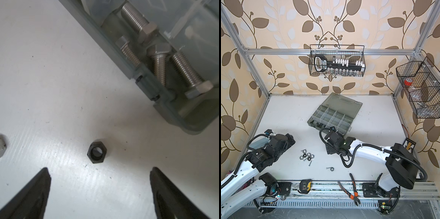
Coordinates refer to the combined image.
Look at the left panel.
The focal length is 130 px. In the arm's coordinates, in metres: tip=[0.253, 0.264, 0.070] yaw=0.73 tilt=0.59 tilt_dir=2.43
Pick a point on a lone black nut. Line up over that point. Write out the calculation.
Lone black nut: at (98, 152)
Spot straight below the gripper: (102, 153)
Offset right in the image ≈ -0.006 m
Offset up in the image ≈ -0.001 m
Image right, in the arm's axes = (cos(yaw), sin(yaw)) = (cos(0.73), sin(0.73)) = (0.745, 0.667)
Image up, in the arm's axes = (-sin(yaw), cos(yaw)) = (-0.667, 0.745)
Move = offset right × image right + offset up × image up = -0.006 × (0.745, 0.667) + (-0.001) × (-0.667, 0.745) = (-0.004, -0.005) m
Goal = tip + move = (0.253, 0.264) + (-0.004, -0.005) = (0.249, 0.259) m
Distance to move = √((-0.004)² + (-0.005)²) = 0.006 m
Already lined up (within 0.02 m)? 0.006 < 0.02, so yes
